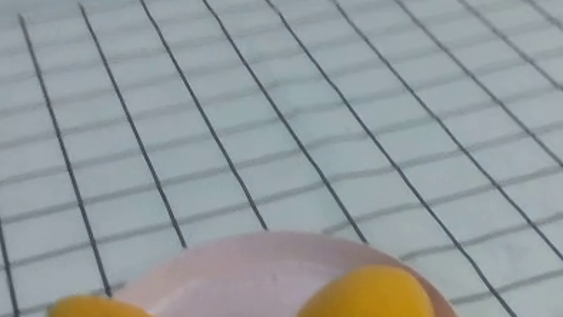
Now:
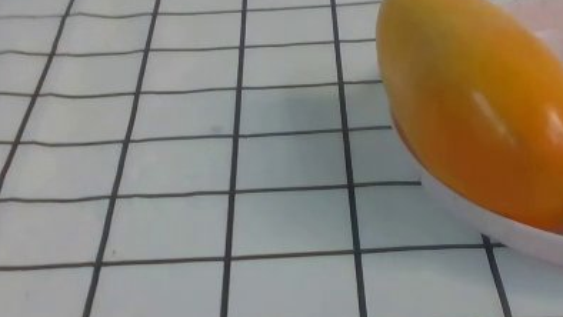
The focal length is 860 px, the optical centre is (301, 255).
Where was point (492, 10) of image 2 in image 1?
out of view
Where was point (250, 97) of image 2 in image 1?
out of view
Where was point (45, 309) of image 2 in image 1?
out of view
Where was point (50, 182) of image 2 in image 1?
out of view
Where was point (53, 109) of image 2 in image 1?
out of view
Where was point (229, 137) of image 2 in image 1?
out of view
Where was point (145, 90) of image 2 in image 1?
out of view
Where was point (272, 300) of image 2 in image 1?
out of view
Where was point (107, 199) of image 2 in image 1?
out of view
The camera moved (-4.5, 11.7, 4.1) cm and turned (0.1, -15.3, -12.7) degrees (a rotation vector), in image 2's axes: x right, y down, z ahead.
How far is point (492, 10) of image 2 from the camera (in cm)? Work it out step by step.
Same point in image 1: out of view, so can't triangulate
Estimated depth ≈ 31.7 cm
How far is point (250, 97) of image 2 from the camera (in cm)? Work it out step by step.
Same point in image 1: out of view, so can't triangulate
Estimated depth ≈ 39.4 cm
